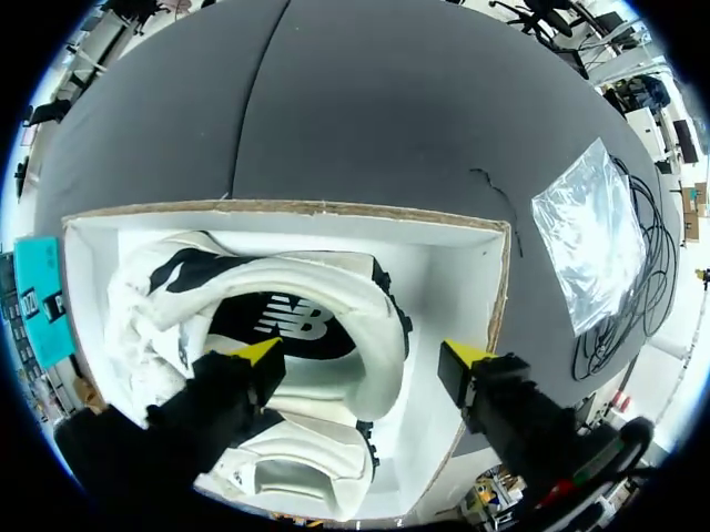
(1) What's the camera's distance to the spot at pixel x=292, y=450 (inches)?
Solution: 5.3 in
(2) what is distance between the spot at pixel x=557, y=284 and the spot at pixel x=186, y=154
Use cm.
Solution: 44.3 cm
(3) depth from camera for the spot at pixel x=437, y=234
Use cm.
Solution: 11.4 cm
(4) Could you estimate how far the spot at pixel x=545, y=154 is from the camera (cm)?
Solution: 19.1 cm
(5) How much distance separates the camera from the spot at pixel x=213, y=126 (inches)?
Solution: 6.9 in
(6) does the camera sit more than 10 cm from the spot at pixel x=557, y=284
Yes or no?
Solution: yes
